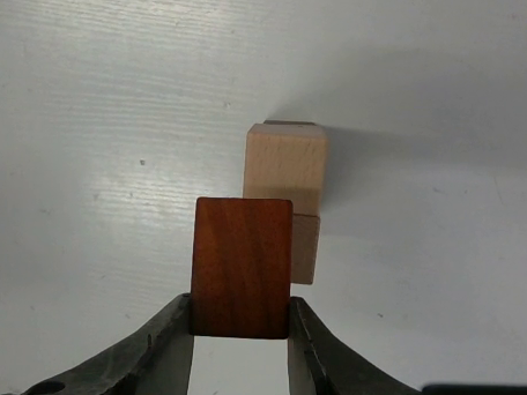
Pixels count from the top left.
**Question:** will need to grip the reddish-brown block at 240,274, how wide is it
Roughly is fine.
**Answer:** About 3 centimetres across.

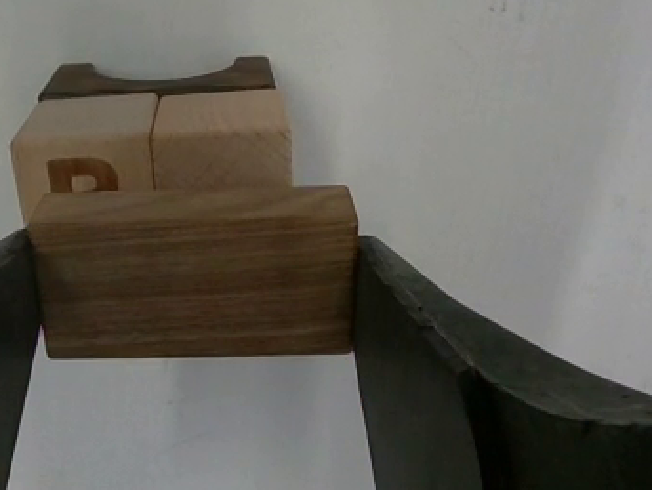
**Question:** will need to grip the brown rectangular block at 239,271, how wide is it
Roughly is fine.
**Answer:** About 3 centimetres across.

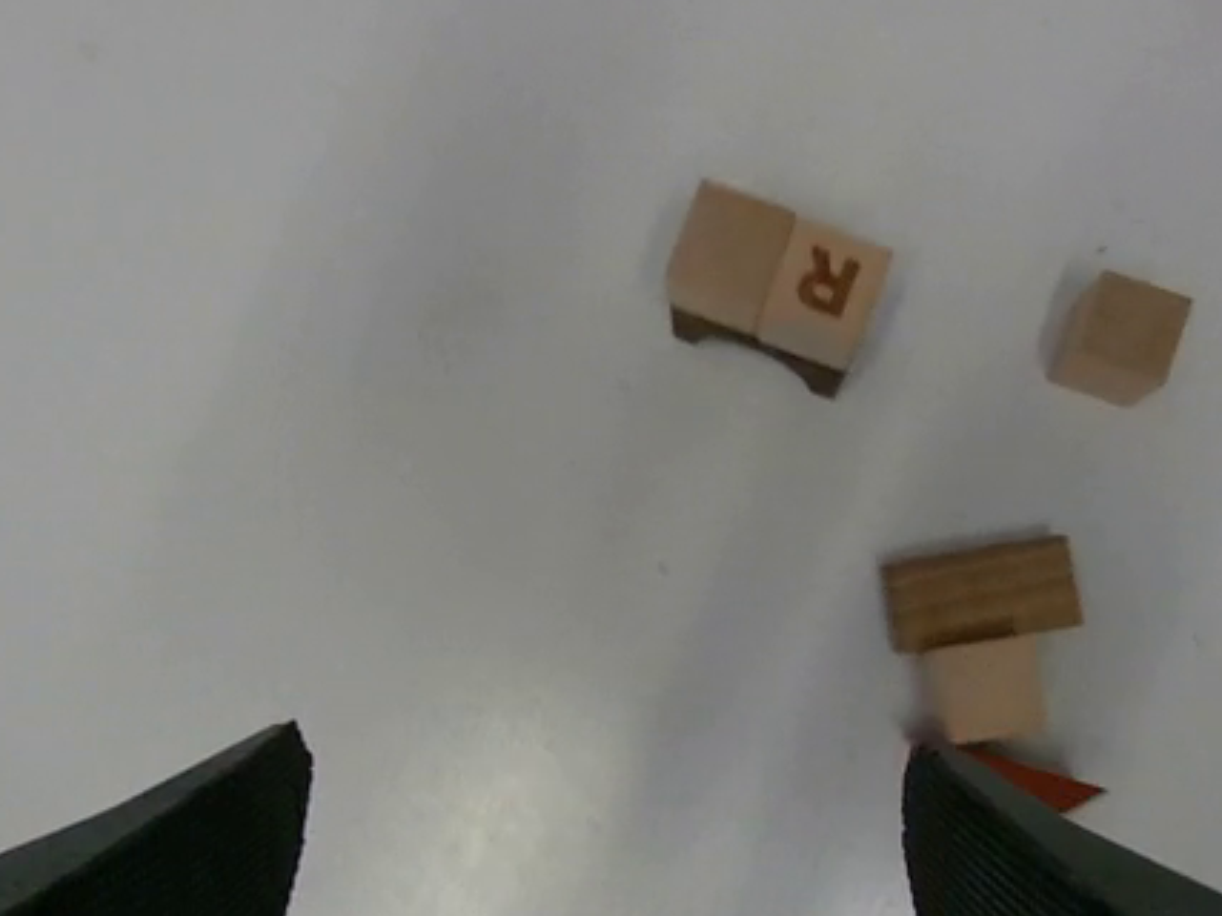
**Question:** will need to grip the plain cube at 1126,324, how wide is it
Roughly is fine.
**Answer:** About 3 centimetres across.

